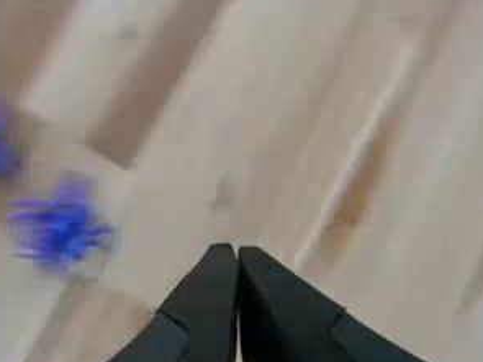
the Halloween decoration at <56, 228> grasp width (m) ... 0.030
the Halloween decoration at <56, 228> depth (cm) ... 18.1
